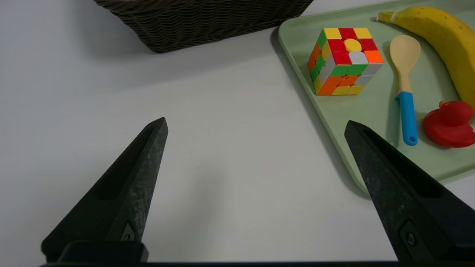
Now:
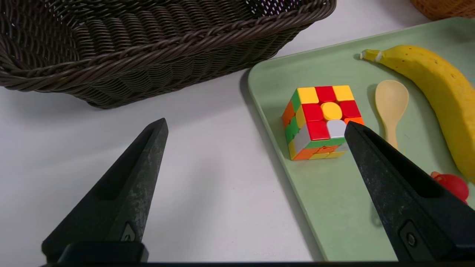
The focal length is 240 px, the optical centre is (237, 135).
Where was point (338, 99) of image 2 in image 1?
[358, 37]
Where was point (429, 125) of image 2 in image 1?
[439, 74]
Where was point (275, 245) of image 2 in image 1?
[304, 157]
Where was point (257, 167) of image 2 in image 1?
[287, 100]
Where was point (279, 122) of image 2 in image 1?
[306, 66]
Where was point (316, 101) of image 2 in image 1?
[339, 37]
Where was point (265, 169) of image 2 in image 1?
[294, 101]
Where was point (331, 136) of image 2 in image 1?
[353, 63]
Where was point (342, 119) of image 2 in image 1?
[362, 51]
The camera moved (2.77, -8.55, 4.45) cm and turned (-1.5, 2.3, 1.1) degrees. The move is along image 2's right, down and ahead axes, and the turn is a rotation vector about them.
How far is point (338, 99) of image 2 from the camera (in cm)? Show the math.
Match in image 1: (358, 37)
Lens distortion: small
Corrected for the turn = (358, 37) rotated by (1.5, -2.3, -1.1) degrees = (345, 29)
Disparity in y = 29 - 99 = -70 px
Pixels from centre = 29 - 135 = -106 px
Depth = (focal length * move down - pixels from centre * move ahead) / disparity = (240 * (-8.55) - (-106) * 4.45) / (-70) = (-2052 - (-471.7)) / (-70) = -1580.3 / (-70) = 22.6 cm
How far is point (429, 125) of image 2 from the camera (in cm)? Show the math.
Match in image 1: (439, 74)
Lens distortion: small
Corrected for the turn = (439, 74) rotated by (1.5, -2.3, -1.1) degrees = (423, 66)
Disparity in y = 66 - 125 = -59 px
Pixels from centre = 66 - 135 = -69 px
Depth = (focal length * move down - pixels from centre * move ahead) / disparity = (240 * (-8.55) - (-69) * 4.45) / (-59) = (-2052 - (-307.05)) / (-59) = -1744.95 / (-59) = 29.6 cm
